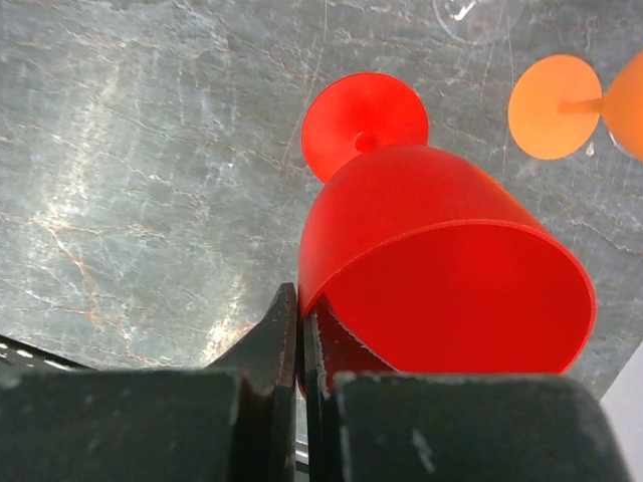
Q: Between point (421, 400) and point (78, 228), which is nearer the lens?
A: Point (421, 400).
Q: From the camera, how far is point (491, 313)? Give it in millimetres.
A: 154 mm.
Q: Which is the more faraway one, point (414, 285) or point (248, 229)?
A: Point (248, 229).
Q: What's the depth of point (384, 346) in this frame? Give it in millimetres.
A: 161 mm.
